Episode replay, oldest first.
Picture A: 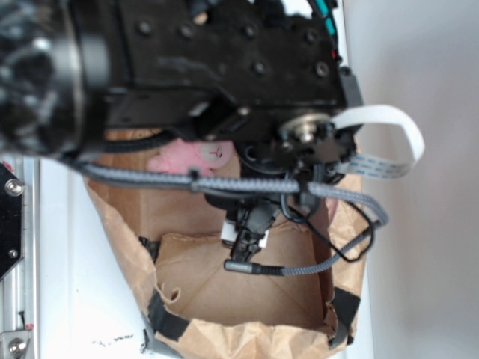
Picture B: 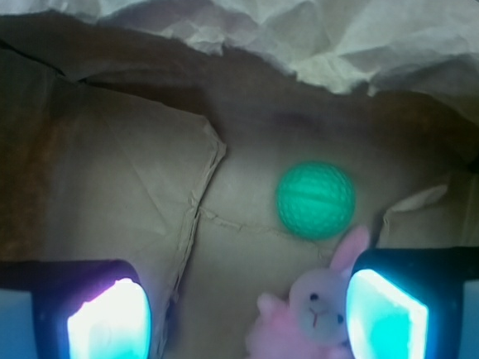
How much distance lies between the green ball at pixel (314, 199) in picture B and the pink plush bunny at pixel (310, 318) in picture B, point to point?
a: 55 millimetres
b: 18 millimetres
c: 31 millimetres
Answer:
a
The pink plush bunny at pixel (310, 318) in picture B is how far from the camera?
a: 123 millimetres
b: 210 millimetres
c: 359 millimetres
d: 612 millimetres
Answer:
a
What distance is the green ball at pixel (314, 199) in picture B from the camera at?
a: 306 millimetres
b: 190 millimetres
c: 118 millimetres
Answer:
c
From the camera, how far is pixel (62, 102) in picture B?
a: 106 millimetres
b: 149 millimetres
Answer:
b
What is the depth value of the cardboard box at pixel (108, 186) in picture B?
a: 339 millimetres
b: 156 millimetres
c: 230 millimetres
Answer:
b
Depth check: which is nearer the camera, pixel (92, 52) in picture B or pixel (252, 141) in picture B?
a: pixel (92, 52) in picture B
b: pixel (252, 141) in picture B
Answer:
a
